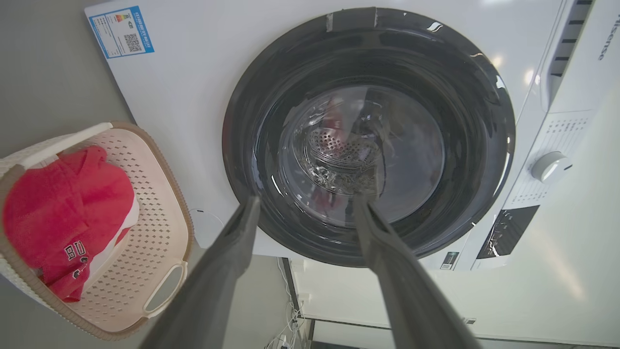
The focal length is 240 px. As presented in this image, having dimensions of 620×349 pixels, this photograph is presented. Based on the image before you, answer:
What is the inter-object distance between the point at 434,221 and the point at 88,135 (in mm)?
550

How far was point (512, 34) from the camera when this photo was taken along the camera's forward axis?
0.938 ft

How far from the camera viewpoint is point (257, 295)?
1122mm

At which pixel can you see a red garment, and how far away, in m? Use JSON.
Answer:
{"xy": [63, 213], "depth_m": 0.284}

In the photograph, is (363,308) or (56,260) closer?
(56,260)

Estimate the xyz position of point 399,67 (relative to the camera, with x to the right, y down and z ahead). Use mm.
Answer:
(126, -136, 323)

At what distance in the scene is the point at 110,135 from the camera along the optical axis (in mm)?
347

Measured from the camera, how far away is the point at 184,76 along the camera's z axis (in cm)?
39.2

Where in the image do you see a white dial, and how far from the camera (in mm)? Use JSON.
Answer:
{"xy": [549, 166], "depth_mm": 374}

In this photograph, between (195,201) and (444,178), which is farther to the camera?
(195,201)

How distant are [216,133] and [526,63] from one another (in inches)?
19.43

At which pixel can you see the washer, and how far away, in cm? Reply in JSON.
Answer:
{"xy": [193, 73], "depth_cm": 38.6}

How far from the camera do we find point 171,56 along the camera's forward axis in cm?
37.7

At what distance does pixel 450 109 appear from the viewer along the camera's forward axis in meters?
0.342

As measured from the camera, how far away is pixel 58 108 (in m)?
0.345

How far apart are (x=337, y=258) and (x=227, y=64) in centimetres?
43.7

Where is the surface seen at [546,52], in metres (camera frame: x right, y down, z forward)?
(0.313, -0.150, 0.291)

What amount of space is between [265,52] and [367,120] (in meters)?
0.200

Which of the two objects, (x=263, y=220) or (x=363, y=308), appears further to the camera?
(x=363, y=308)

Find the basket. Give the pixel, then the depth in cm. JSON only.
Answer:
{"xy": [164, 203], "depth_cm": 44.4}

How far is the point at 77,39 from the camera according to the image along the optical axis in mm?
367
